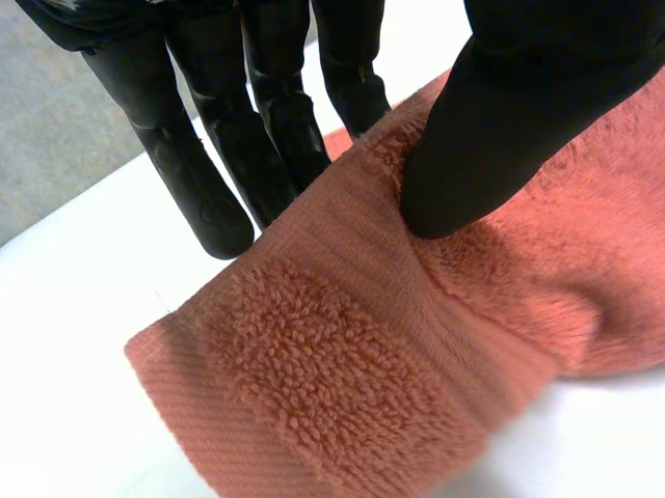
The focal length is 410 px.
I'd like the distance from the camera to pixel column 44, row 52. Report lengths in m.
0.519m.

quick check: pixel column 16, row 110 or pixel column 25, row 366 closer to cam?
Pixel column 25, row 366.

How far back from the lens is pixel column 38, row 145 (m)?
0.556m.

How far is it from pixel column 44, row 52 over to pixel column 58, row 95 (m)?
0.053m.

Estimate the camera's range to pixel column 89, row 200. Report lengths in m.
0.556m.

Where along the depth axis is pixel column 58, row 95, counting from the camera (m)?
0.544m.

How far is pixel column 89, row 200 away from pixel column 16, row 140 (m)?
0.121m.

